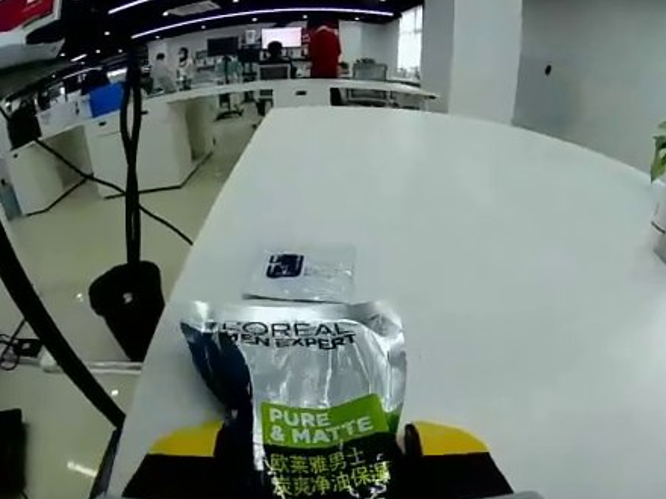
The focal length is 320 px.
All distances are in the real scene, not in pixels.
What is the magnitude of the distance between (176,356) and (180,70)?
6.13 meters

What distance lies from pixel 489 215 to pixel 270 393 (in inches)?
10.79

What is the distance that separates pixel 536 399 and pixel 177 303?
0.20 metres

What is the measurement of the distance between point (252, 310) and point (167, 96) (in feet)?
8.93

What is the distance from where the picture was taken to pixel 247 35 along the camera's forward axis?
15.146 ft

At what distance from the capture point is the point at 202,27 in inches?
181.34

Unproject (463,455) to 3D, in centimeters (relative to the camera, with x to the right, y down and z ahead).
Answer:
(4.1, 6.1, 7.7)

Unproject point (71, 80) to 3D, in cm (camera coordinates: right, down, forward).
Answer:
(-379.4, -268.8, 306.6)

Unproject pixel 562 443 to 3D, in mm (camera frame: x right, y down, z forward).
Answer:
(110, 86, 100)

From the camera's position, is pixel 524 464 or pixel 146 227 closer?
pixel 524 464

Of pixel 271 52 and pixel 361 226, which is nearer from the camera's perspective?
pixel 361 226

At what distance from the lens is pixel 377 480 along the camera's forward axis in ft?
0.27

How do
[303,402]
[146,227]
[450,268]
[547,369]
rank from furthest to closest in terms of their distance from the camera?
[146,227]
[450,268]
[547,369]
[303,402]

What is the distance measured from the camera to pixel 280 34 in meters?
4.16

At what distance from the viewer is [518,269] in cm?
21.6

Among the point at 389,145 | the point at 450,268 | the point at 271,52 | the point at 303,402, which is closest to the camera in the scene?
the point at 303,402

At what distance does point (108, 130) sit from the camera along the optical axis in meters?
1.97

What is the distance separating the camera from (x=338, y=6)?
4.84 metres

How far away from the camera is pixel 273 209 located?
278mm

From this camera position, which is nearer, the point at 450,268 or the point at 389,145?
the point at 450,268

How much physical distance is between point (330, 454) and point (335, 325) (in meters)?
0.06

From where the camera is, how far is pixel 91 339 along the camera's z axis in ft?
3.34

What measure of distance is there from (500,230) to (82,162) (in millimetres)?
3853
